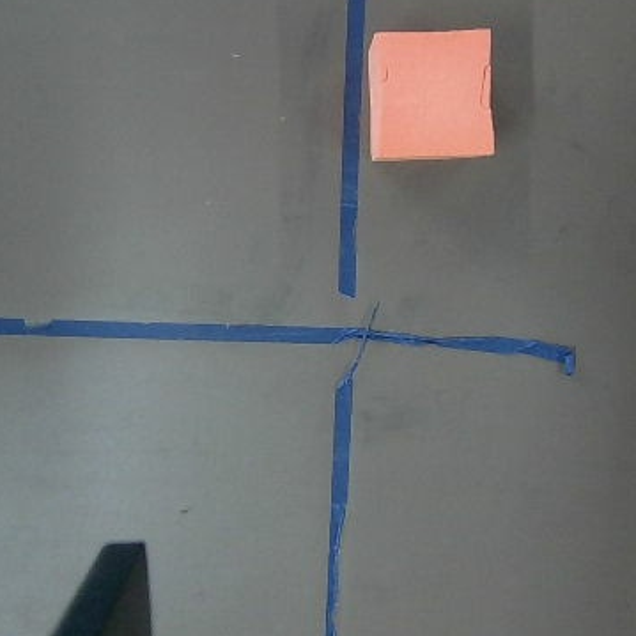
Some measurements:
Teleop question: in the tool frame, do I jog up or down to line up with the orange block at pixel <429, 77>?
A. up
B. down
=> A
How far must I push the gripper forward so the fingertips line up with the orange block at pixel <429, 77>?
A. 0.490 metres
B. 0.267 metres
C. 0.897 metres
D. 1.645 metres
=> B
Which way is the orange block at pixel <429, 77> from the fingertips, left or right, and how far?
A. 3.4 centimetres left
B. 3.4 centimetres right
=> B
